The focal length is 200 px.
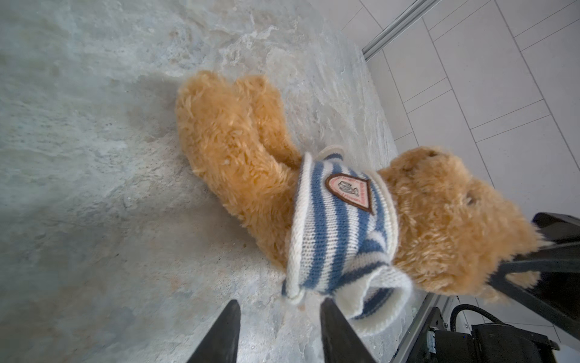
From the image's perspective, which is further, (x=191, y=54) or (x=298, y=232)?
(x=191, y=54)

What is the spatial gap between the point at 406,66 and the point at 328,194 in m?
0.752

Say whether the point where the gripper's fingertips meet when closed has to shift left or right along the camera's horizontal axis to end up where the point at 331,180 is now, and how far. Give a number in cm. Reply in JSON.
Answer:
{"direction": "right", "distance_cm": 3.8}

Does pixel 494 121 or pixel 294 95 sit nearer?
pixel 294 95

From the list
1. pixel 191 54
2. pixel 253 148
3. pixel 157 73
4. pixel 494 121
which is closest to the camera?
pixel 253 148

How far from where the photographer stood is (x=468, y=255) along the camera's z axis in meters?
0.149

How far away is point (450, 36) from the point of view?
0.578 metres

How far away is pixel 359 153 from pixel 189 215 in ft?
1.242

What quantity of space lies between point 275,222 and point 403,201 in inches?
4.22

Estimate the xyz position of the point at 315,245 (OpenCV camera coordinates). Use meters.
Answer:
(0.022, 0.030, 0.123)

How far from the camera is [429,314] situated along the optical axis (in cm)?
43.3

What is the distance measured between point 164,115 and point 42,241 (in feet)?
0.395

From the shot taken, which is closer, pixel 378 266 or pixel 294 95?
pixel 378 266

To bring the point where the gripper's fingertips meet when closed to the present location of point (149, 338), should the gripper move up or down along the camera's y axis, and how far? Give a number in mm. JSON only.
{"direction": "down", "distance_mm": 41}

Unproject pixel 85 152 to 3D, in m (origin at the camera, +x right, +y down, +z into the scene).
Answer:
(-0.137, -0.027, 0.143)

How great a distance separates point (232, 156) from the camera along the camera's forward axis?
0.139 m

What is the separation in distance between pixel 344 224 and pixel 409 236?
0.069 meters

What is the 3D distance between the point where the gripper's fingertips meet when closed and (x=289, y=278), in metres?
0.030

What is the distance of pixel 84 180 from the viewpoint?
0.453 ft

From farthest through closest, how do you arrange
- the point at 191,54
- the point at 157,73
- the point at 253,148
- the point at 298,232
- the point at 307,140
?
the point at 307,140, the point at 191,54, the point at 157,73, the point at 253,148, the point at 298,232

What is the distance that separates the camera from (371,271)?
11.9cm

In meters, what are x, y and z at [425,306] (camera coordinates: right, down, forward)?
(0.323, 0.231, 0.443)

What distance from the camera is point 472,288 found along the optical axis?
15.3cm

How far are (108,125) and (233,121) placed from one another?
0.102 metres

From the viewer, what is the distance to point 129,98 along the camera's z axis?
0.171 meters

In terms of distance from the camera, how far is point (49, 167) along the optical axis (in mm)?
129

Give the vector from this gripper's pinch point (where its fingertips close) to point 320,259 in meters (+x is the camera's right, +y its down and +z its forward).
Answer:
(0.026, -0.013, 0.029)
